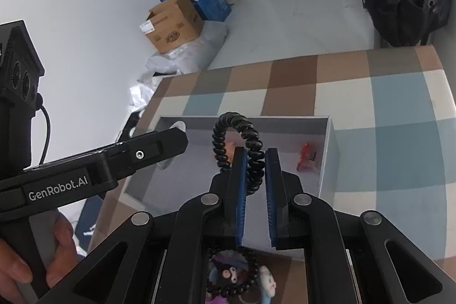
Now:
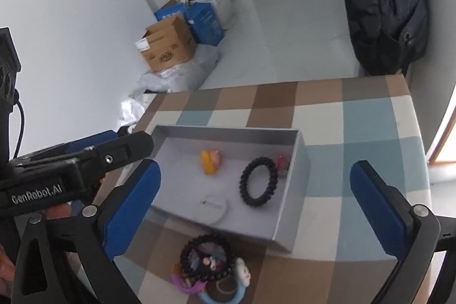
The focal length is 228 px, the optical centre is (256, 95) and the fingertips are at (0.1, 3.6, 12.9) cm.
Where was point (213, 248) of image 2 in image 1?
[232, 256]
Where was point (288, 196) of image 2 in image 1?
[322, 194]
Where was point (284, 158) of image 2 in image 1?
[310, 146]
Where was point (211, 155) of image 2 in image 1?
[226, 146]
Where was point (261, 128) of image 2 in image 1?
[288, 117]
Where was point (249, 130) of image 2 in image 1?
[274, 119]
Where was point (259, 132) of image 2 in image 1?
[285, 121]
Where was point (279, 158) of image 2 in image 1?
[304, 147]
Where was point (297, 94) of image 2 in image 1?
[317, 70]
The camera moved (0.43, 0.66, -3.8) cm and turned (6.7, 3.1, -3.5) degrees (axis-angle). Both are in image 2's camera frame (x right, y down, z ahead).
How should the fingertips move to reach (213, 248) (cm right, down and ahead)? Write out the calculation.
Match in image 1: (232, 256)
Lens distortion: large, but it has little effect on this depth
With the camera's turn undone = (232, 256) rotated by (-6.7, -3.1, 3.5) degrees = (205, 299)
Shift in y = 299 − 248 = 51 px
Pixels from centre = 299 − 95 = 204 px
Depth = (focal length × move down − pixels from centre × move ahead) / shift = (228 × 0.66 − 204 × (-3.8)) / 51 = (150.48 − (-775.2)) / 51 = 925.68 / 51 = 18.2 cm
Right of the camera ≈ -4.2 cm
Down from the camera ≈ 14.8 cm
From the fingertips = (right, down, depth) − fingertips = (-4.2, 14.8, 18.2) − (0.1, 3.6, 12.9) = (-4.3, 11.2, 5.3) cm
Between the fingers? no
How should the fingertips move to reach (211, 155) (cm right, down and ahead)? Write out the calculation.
Match in image 1: (226, 146)
Lens distortion: small
With the camera's turn undone = (226, 146) rotated by (-6.7, -3.1, 3.5) degrees = (208, 173)
Shift in y = 173 − 155 = 18 px
Pixels from centre = 173 − 95 = 78 px
Depth = (focal length × move down − pixels from centre × move ahead) / shift = (228 × 0.66 − 78 × (-3.8)) / 18 = (150.48 − (-296.4)) / 18 = 446.88 / 18 = 24.8 cm
Right of the camera ≈ -5.1 cm
Down from the camera ≈ 6.8 cm
From the fingertips = (right, down, depth) − fingertips = (-5.1, 6.8, 24.8) − (0.1, 3.6, 12.9) = (-5.2, 3.2, 11.9) cm
Between the fingers? no
